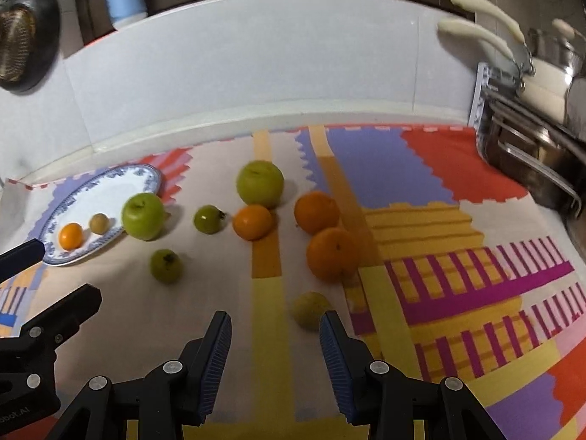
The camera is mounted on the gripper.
Query: Quick check: width of the orange at 331,249?
Result: The orange at 331,249: about 3.9 centimeters.
Query: Could you estimate how far the orange at 331,249 is from the camera?
Result: About 18.3 centimeters from the camera.
